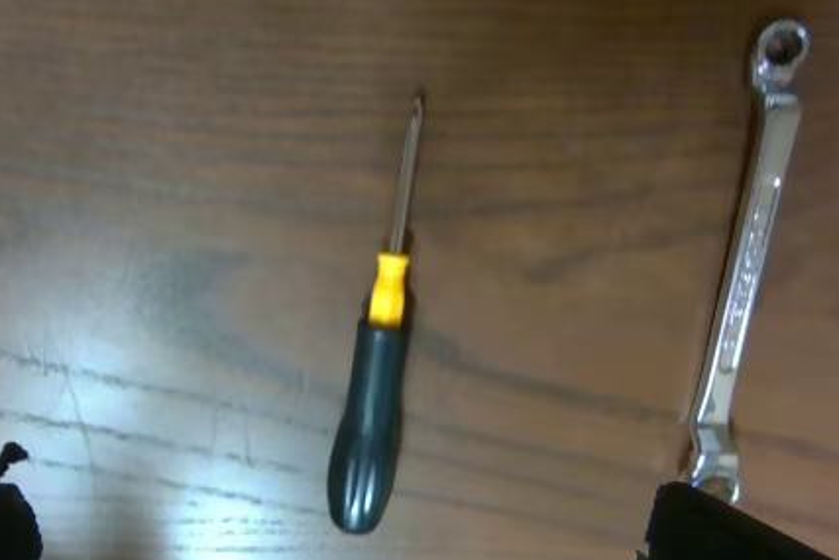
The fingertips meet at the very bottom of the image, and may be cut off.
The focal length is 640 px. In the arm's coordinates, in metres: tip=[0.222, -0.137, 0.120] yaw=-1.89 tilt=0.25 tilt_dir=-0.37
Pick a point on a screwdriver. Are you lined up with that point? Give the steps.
Screwdriver: pixel (366, 445)
Where the gripper would land: (332, 335)
Error right in the image ≈ 0.013 m
Error up in the image ≈ -0.035 m
Image right, in the arm's axes = (cos(yaw), sin(yaw)) = (cos(-1.89), sin(-1.89)) = (-0.314, -0.949)
Image up, in the arm's axes = (-sin(yaw), cos(yaw)) = (0.949, -0.314)
Move = error right × image right + error up × image up = 0.013 × (-0.314, -0.949) + (-0.035) × (0.949, -0.314) = (-0.037, -0.001) m
Goal = tip + move = (0.222, -0.137) + (-0.037, -0.001) = (0.185, -0.138) m
Distance to move = √((-0.037)² + (-0.001)²) = 0.037 m
Lined up (within 0.02 m)? 0.037 ≥ 0.02, so no
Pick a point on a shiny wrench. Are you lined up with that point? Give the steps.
Shiny wrench: pixel (781, 50)
Where the gripper would land: (332, 335)
Error right in the image ≈ 0.143 m
Error up in the image ≈ 0.097 m
Image right, in the arm's axes = (cos(yaw), sin(yaw)) = (cos(-1.89), sin(-1.89)) = (-0.314, -0.949)
Image up, in the arm's axes = (-sin(yaw), cos(yaw)) = (0.949, -0.314)
Move = error right × image right + error up × image up = 0.143 × (-0.314, -0.949) + 0.097 × (0.949, -0.314) = (0.047, -0.166) m
Goal = tip + move = (0.222, -0.137) + (0.047, -0.166) = (0.269, -0.303) m
Distance to move = √(0.047² + (-0.166)²) = 0.173 m
Lined up (within 0.02 m)? 0.173 ≥ 0.02, so no
